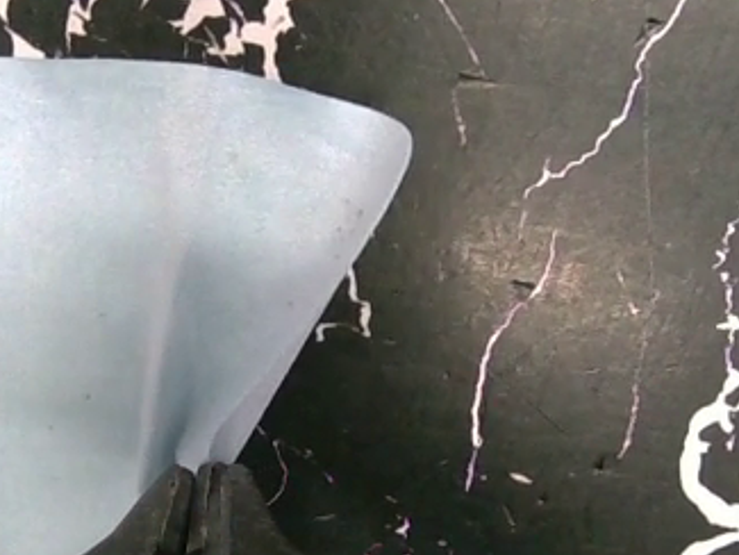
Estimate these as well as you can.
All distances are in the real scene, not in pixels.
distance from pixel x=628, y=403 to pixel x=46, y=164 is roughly 11.5 cm
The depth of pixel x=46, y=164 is 15.5 cm.
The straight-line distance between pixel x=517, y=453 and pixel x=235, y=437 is 5.5 cm.
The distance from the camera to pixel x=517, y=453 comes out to 17.7 cm.
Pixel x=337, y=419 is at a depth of 17.3 cm.
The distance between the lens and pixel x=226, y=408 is 17.1 cm.
